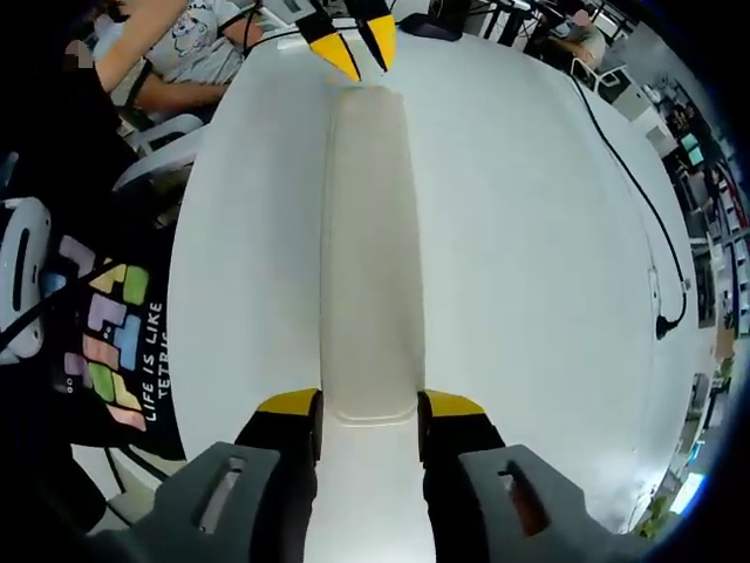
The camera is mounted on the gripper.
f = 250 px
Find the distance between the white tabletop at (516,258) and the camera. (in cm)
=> The depth is 16.9 cm.
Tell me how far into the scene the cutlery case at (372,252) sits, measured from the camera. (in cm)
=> The depth is 13.1 cm.
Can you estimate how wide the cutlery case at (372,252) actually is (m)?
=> 0.054 m or so.
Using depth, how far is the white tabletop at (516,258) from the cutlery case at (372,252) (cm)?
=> Around 11.9 cm.
